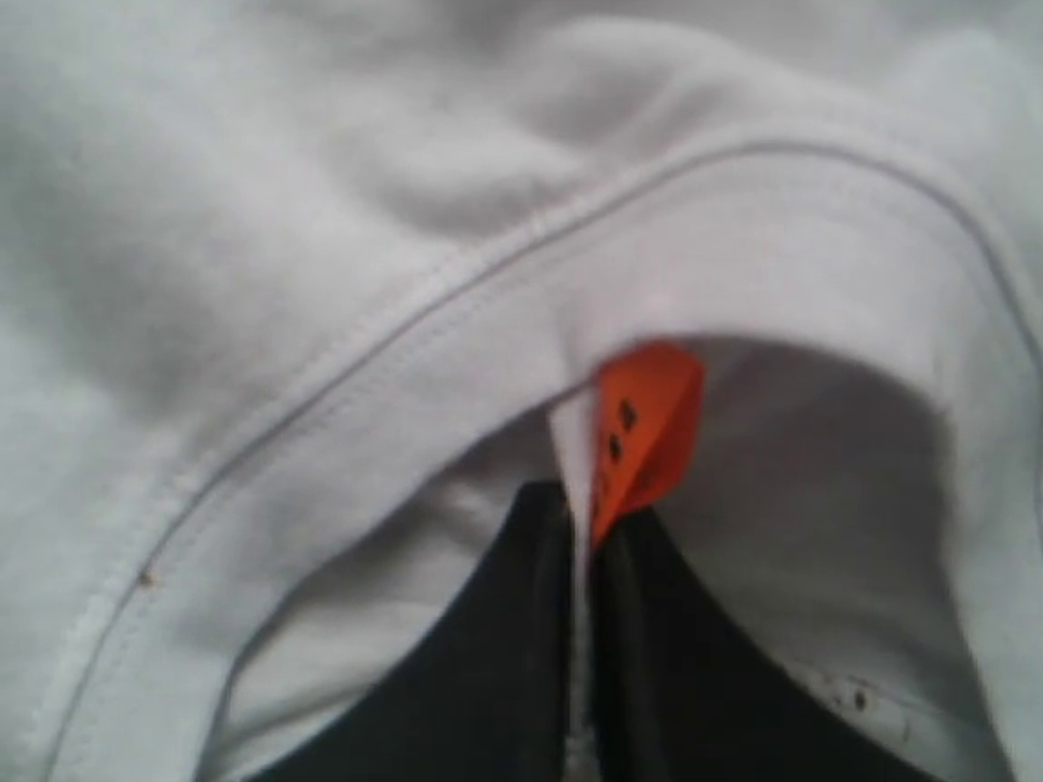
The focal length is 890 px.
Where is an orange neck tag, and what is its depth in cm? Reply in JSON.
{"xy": [641, 432], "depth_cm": 10.4}
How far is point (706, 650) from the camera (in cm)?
7.8
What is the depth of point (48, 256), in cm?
11.1
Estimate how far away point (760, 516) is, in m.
0.12
